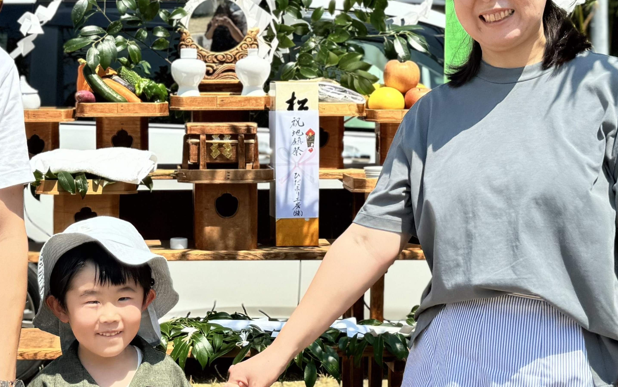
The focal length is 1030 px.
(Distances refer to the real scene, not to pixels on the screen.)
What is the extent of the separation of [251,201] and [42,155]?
1.96 feet

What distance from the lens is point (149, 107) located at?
2928mm

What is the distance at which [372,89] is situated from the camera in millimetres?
3251

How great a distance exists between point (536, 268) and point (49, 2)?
4.30 meters

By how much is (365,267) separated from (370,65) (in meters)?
1.73

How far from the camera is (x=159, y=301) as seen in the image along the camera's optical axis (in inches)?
81.1

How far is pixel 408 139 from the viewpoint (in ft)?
5.92

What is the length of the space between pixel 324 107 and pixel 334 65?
45 centimetres

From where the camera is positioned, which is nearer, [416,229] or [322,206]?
[416,229]

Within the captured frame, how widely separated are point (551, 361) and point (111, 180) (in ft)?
4.85

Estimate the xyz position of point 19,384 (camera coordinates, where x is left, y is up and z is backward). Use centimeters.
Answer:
(49, -32, -171)

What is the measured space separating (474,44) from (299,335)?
59cm

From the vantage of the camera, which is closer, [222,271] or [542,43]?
[542,43]

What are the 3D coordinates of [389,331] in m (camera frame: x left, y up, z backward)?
(-0.20, -0.35, -2.69)

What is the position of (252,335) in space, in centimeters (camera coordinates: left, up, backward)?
(14, -36, -261)

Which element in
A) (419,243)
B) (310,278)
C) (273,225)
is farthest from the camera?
(310,278)

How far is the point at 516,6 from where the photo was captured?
1.68m

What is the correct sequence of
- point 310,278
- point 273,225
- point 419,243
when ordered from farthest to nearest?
point 310,278
point 273,225
point 419,243

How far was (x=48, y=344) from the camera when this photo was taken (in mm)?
2525

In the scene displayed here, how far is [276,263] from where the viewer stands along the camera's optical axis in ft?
15.4

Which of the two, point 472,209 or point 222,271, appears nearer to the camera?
point 472,209

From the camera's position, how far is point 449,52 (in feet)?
8.98

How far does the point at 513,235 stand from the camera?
1649 mm
